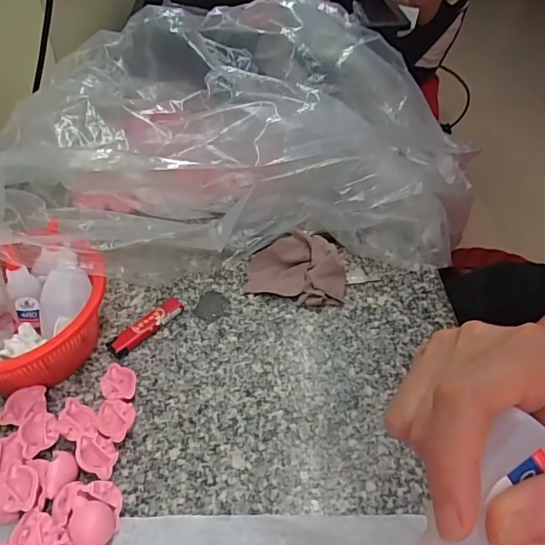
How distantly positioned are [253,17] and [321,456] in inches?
22.10

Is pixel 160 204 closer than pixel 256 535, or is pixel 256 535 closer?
pixel 256 535

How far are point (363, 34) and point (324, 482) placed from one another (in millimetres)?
556

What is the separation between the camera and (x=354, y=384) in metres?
0.397

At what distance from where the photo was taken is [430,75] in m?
1.397

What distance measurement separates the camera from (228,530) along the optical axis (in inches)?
12.57

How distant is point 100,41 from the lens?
51.7 centimetres

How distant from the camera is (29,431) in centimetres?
35.7

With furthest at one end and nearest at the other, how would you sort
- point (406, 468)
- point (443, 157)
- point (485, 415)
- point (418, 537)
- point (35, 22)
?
point (443, 157)
point (35, 22)
point (406, 468)
point (418, 537)
point (485, 415)

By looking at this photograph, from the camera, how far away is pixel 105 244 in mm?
375

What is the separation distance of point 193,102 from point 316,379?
0.285 m

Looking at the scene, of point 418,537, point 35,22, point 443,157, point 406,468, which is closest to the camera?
point 418,537

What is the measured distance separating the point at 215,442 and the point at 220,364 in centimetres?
7.0

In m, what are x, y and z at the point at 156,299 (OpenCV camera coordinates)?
(-0.115, 0.026, 0.466)

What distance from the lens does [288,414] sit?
380 mm

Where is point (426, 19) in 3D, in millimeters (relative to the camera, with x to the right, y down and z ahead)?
(370, -605, 1126)

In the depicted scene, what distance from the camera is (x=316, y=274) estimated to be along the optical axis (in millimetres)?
460

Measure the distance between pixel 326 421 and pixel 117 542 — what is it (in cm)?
17.0

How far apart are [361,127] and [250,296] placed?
0.646 ft

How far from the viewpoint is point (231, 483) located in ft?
1.123

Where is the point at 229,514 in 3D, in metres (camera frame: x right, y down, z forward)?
(-0.030, 0.168, 0.327)

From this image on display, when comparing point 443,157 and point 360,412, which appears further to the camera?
point 443,157
